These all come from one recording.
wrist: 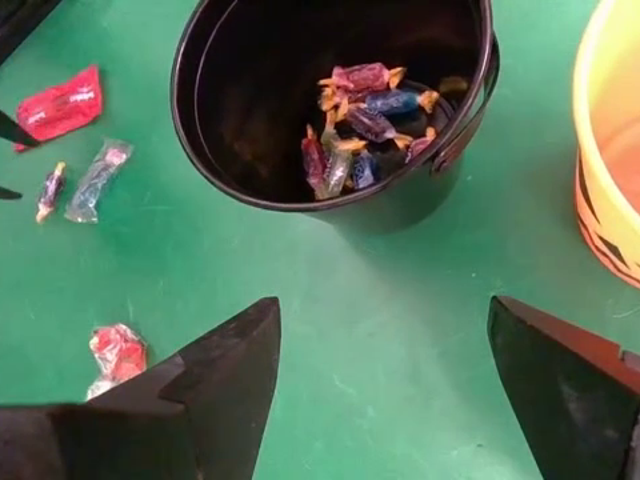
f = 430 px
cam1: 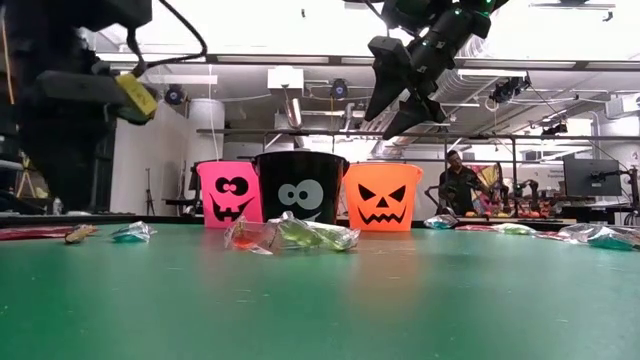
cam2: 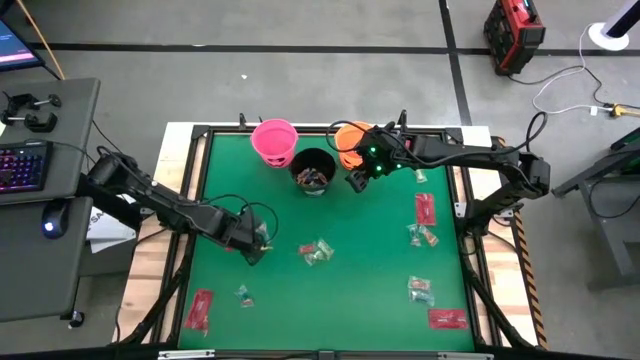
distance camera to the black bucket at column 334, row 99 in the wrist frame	294 millimeters
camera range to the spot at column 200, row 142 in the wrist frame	208 millimeters
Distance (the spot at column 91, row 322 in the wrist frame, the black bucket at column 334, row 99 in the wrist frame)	253 millimeters
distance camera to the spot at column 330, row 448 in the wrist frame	260 millimeters
